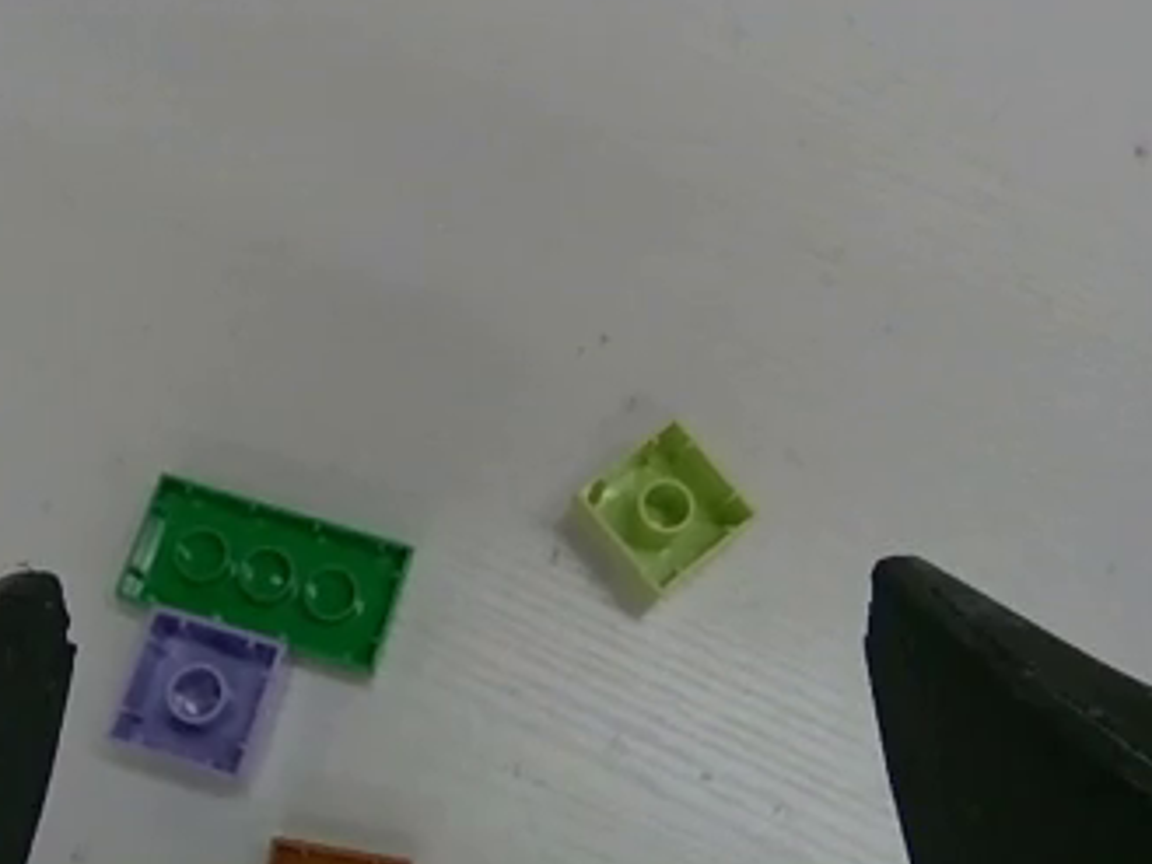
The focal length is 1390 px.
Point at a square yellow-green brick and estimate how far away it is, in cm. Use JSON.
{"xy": [660, 512], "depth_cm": 33.3}
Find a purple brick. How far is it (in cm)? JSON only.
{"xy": [201, 687], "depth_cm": 31.0}
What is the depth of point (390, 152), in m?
0.376
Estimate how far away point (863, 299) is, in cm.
36.9
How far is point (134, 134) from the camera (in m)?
0.374
